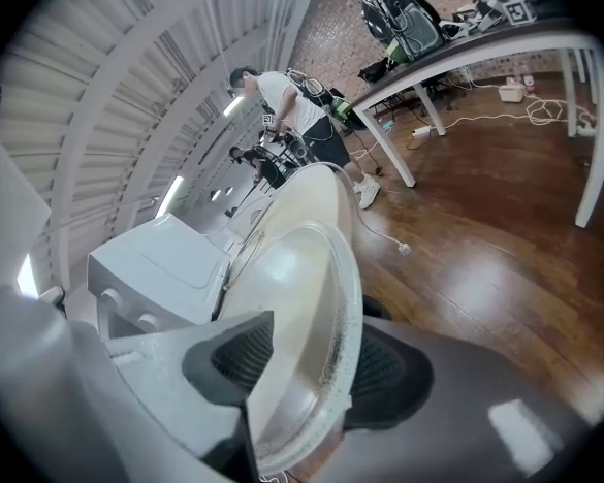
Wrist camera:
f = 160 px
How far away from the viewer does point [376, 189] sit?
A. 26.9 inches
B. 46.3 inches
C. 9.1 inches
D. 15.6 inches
B

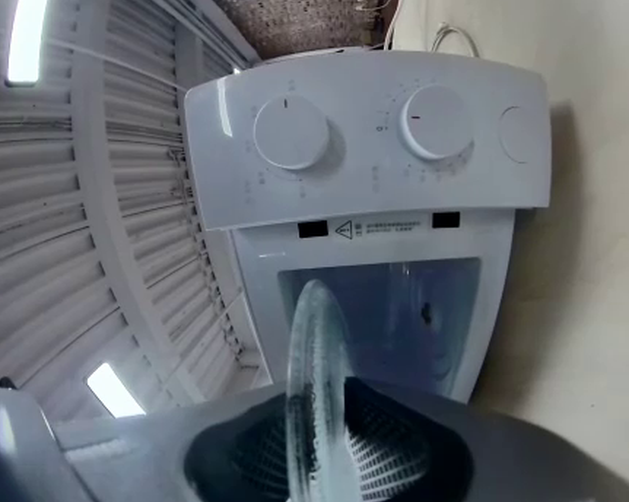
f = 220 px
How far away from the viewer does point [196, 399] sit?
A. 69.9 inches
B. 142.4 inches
A

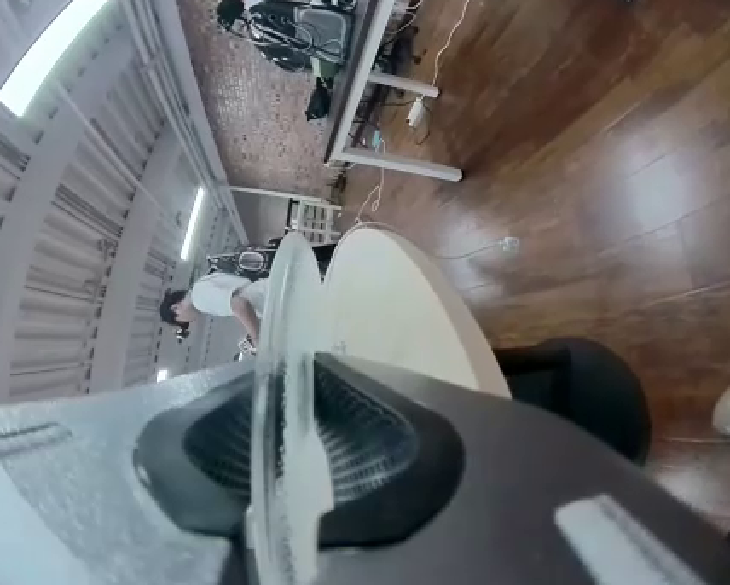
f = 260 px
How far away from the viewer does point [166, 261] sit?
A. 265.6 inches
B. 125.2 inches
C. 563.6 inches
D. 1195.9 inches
B

